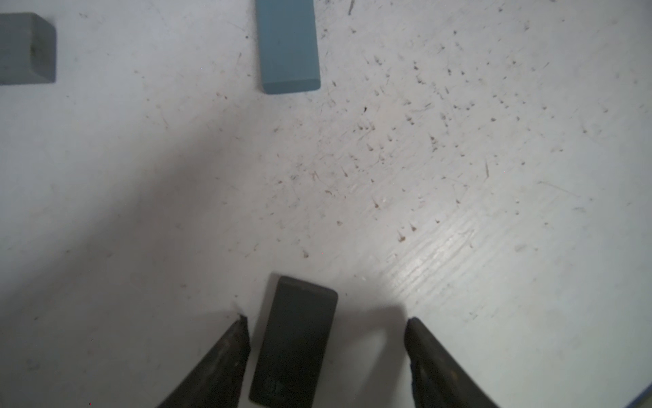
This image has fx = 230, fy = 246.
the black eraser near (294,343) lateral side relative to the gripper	left
